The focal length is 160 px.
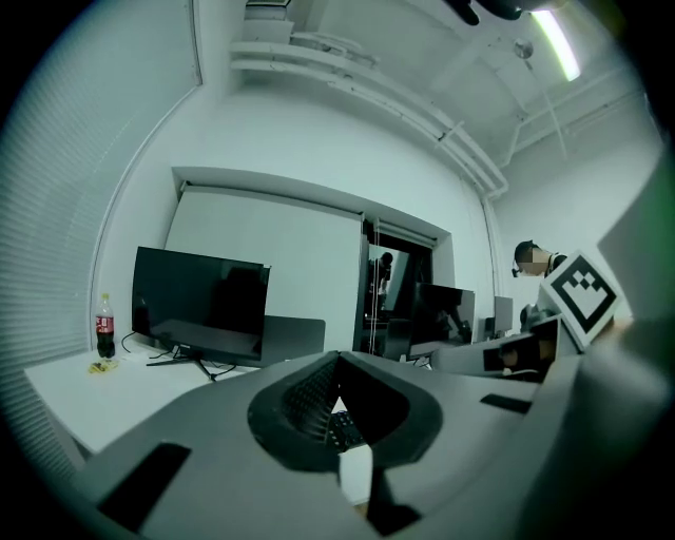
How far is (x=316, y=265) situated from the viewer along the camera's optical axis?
3.247 feet

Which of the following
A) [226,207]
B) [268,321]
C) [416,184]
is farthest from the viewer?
[416,184]

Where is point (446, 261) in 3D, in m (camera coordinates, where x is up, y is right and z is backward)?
(0.096, 1.017, -1.306)

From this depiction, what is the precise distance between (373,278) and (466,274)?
0.95 metres

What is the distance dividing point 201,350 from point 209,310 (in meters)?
0.17

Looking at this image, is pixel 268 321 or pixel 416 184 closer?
pixel 268 321

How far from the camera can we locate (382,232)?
1.25m

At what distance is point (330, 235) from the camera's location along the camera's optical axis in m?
1.05

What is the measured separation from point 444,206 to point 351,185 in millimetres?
1024

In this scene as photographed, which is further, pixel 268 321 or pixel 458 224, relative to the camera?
pixel 458 224

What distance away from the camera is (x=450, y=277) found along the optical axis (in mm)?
1244

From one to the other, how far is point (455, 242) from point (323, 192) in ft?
4.15

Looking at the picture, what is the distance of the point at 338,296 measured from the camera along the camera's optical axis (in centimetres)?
100.2

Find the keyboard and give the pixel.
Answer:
(343,430)

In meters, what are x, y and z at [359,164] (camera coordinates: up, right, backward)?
(0.808, 0.169, -1.061)

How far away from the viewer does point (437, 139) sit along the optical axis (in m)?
1.26

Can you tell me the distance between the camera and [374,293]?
1237mm

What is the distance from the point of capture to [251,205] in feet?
3.00
